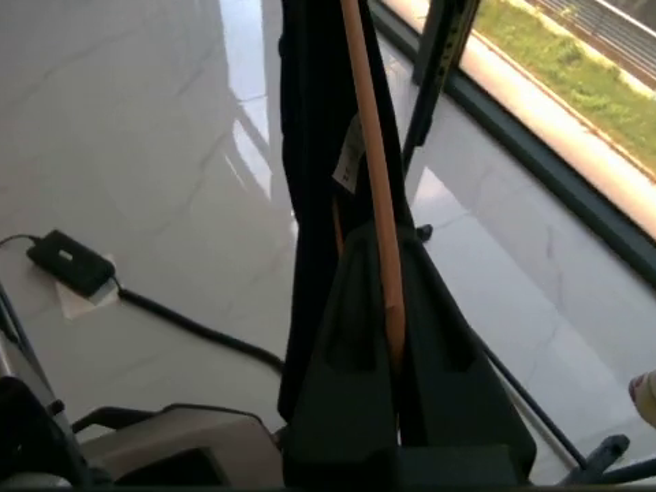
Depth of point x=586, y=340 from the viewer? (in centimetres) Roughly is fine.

98 cm.

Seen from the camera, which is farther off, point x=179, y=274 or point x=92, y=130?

Point x=92, y=130.

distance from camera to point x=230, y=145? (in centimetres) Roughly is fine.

124 cm.

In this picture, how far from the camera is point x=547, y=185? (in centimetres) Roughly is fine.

122 cm.

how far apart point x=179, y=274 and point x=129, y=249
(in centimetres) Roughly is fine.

14 cm.

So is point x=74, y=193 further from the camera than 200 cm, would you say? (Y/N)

N.

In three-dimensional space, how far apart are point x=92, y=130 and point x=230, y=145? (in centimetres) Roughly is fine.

39 cm.

